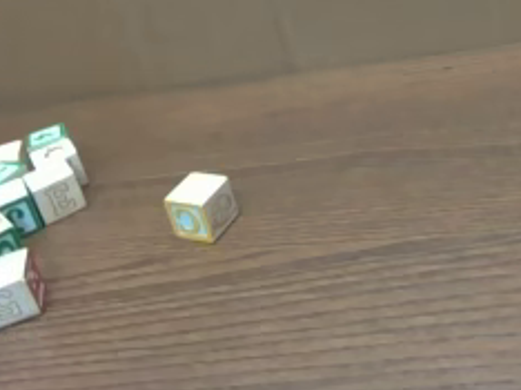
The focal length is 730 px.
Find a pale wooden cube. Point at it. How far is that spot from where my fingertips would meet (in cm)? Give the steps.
Where the fingertips would meet: at (323, 363), depth ≈ 9.5 cm
Pale wooden cube: at (201, 203), depth ≈ 43.2 cm
Forward = object depth − fingertip depth = 43.2 − 9.5 = 33.7 cm
Right of the fingertips ≈ -7.4 cm
Down from the fingertips ≈ 2.9 cm
Total distance = √(forward² + right² + down²) = √(33.7² + (-7.4)² + 2.9²) = 34.6 cm
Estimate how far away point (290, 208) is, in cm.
46.1
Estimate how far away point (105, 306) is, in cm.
41.0
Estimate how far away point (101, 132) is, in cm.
62.6
